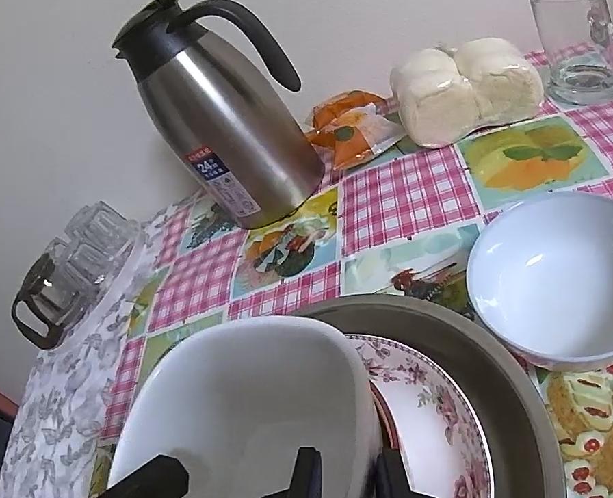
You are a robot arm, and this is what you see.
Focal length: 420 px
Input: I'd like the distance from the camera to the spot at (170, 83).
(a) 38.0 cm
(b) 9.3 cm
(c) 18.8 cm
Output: a
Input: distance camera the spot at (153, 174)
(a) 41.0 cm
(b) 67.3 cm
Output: b
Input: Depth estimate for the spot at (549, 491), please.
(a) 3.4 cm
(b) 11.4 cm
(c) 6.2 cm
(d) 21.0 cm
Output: b
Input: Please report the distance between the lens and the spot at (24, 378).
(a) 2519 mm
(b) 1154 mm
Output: b
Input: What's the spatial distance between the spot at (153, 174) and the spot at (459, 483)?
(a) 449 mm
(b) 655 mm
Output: b
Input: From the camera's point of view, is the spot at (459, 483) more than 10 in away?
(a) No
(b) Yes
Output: a
